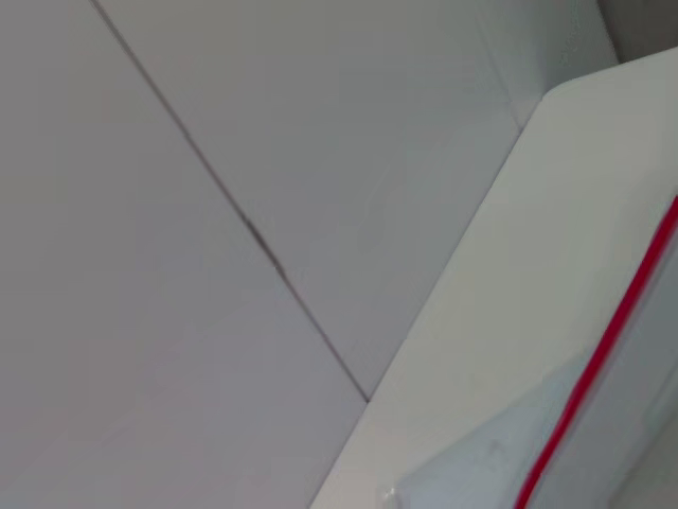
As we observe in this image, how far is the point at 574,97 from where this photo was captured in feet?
2.396

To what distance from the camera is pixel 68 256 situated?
0.312m

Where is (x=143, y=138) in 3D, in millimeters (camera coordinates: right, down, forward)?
(-102, -64, 351)

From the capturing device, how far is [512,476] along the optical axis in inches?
13.94

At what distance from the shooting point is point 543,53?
2.636ft

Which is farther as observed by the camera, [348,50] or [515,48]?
[515,48]

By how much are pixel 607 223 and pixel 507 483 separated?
0.238m

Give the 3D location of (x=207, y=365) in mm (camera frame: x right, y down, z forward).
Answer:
(-71, 61, 367)

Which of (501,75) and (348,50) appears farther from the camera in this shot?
(501,75)

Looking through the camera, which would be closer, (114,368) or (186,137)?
(114,368)

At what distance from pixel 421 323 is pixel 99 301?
0.906 feet

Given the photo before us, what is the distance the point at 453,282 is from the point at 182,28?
297 mm

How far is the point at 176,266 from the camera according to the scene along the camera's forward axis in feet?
1.175

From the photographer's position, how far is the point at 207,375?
36.7cm

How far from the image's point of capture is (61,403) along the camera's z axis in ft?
0.992

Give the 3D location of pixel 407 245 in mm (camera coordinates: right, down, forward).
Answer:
(62, -10, 533)

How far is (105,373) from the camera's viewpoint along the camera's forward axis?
1.049ft

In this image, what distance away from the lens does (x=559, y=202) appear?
0.562 meters

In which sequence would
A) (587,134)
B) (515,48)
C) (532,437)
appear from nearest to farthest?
1. (532,437)
2. (587,134)
3. (515,48)

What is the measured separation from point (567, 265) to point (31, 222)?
36.3 centimetres

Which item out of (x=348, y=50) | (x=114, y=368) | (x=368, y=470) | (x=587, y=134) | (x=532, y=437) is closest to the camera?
(x=114, y=368)

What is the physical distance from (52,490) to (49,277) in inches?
3.81

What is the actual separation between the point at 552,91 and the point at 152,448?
2.099ft
